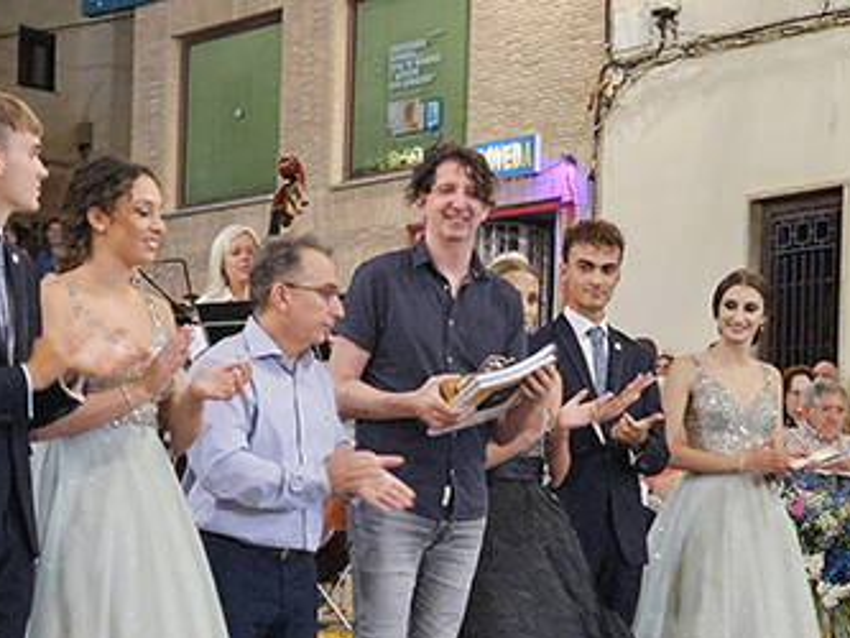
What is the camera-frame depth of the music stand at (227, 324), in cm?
553.9
